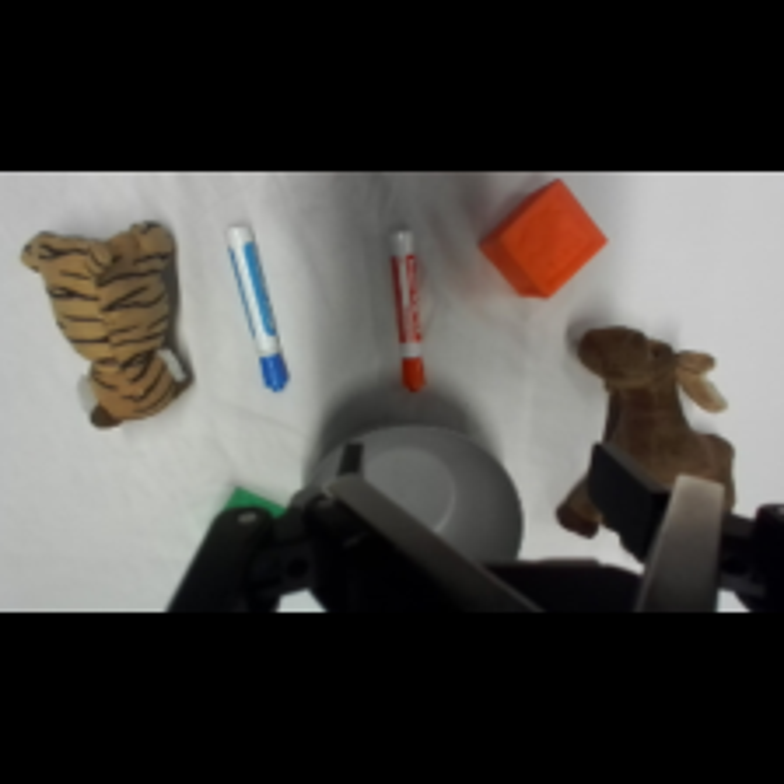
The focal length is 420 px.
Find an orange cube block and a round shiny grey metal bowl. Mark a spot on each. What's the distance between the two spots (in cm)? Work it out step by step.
Orange cube block: at (544, 239), depth ≈ 28.1 cm
Round shiny grey metal bowl: at (421, 488), depth ≈ 37.0 cm
Offset across the image ≈ 19.9 cm
Depth offset = 37.0 − 28.1 = 8.9 cm
Straight-line distance = √(offset across the image² + depth offset²) = √(19.9² + 8.9²) = 21.8 cm
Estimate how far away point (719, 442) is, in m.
0.333
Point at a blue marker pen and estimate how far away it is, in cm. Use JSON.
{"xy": [257, 306], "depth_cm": 31.5}
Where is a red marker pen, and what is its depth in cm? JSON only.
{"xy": [407, 316], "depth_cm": 32.3}
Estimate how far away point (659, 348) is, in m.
0.307
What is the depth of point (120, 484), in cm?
35.7
